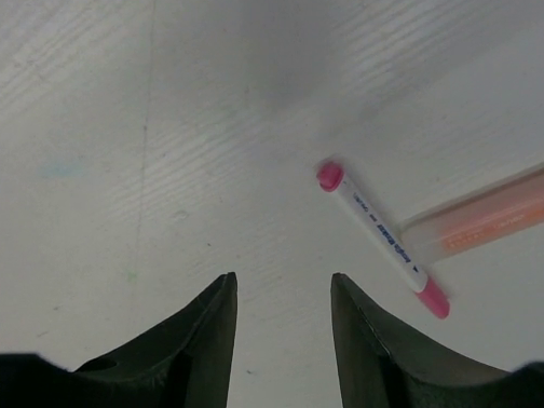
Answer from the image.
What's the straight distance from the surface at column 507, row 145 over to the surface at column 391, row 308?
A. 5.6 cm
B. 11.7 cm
B.

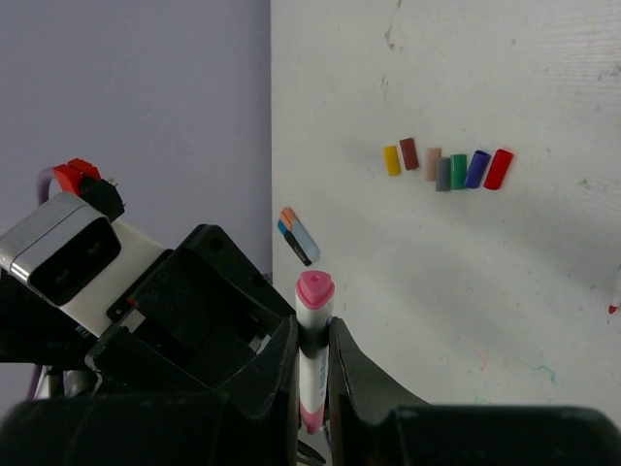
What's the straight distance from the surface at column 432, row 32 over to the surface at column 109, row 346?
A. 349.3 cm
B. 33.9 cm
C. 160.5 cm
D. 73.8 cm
B.

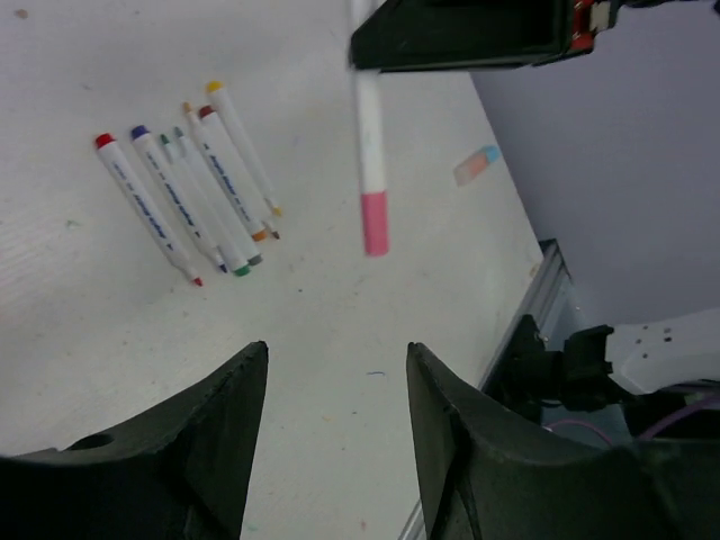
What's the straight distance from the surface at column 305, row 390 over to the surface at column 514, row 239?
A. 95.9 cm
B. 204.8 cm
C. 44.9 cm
C.

